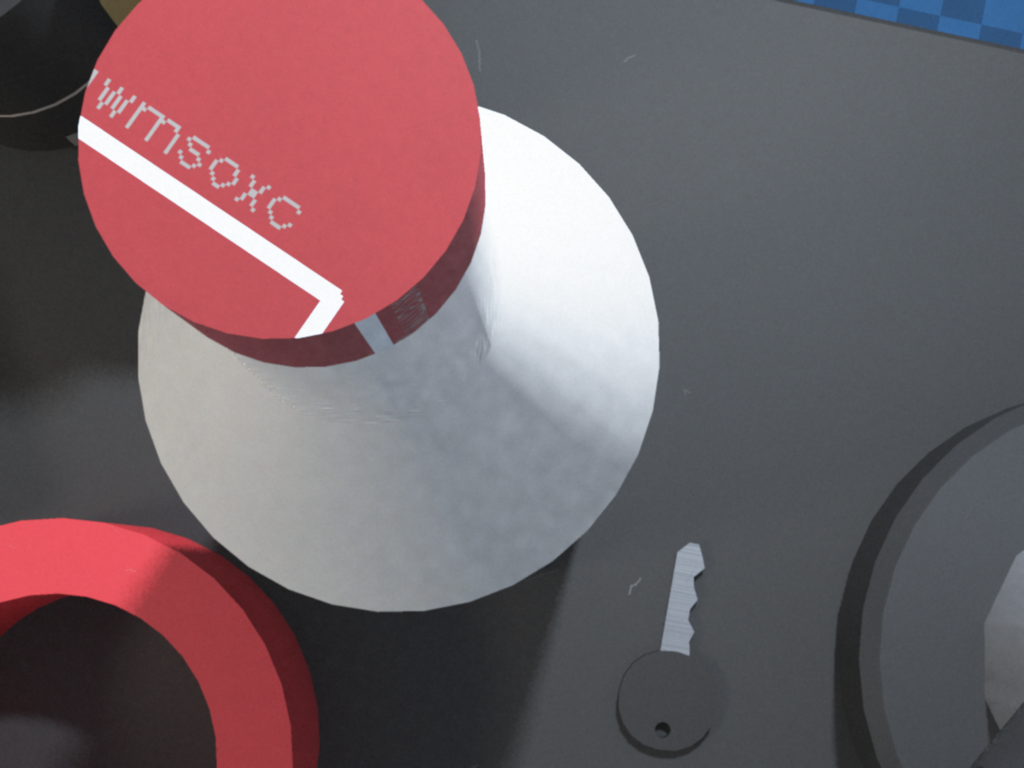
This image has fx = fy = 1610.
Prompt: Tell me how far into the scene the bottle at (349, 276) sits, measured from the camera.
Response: Roughly 11.8 centimeters.

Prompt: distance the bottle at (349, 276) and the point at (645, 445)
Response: My estimate is 30.5 centimeters.

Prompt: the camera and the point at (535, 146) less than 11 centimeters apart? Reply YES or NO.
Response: NO

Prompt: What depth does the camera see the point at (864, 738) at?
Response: That's 38.9 centimeters.

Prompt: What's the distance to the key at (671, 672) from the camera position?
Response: 40.8 centimeters.

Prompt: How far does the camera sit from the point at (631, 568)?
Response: I'd estimate 41.5 centimeters.

